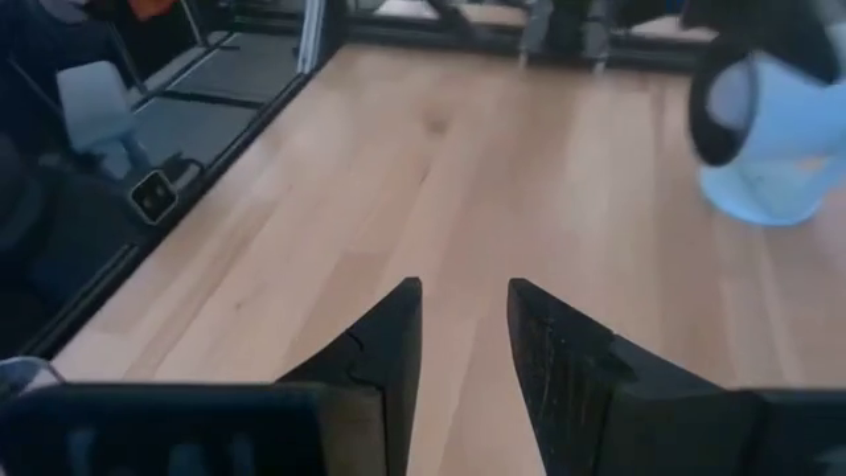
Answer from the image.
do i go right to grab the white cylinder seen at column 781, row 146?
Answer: Yes.
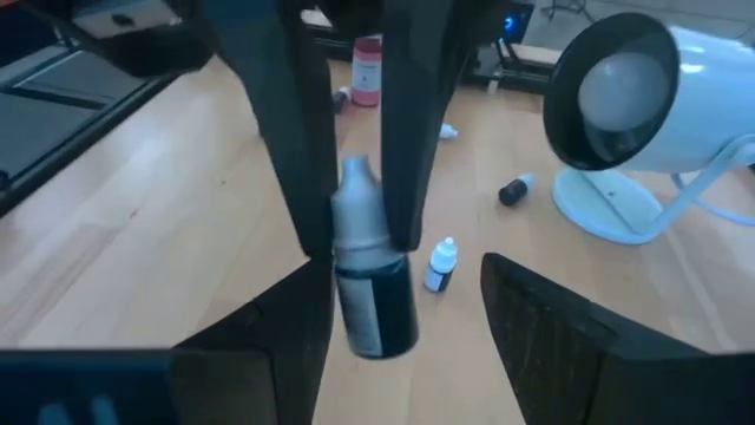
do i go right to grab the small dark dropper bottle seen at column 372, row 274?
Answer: No.
